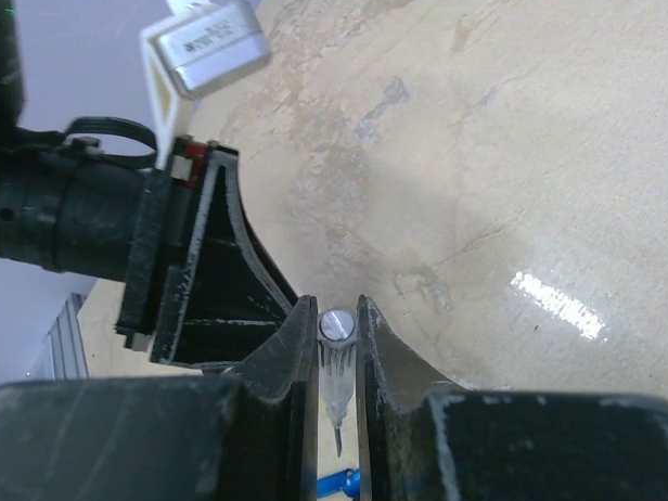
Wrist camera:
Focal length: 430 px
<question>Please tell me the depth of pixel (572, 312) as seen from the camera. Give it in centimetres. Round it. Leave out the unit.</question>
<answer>20</answer>
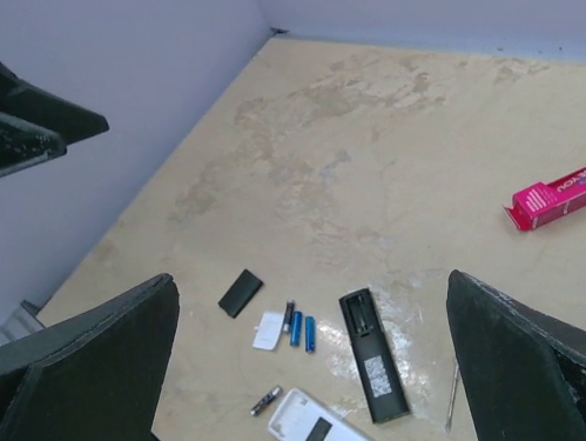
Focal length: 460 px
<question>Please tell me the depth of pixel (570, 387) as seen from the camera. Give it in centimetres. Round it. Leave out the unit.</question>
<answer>7</answer>
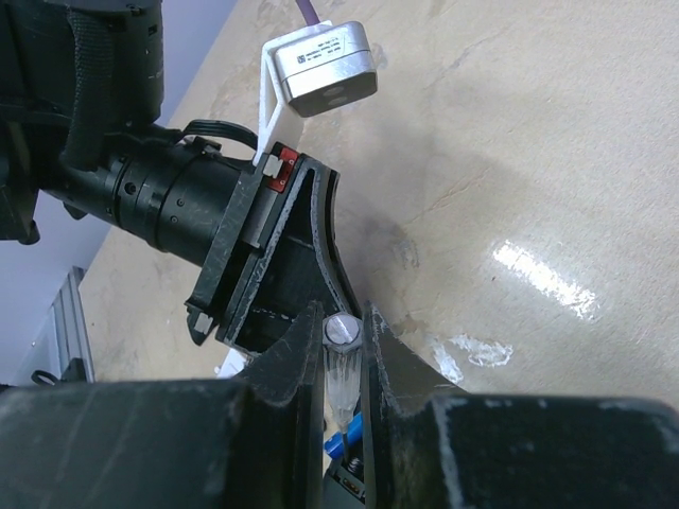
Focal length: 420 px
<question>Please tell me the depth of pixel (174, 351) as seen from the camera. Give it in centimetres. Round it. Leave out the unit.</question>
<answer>40</answer>
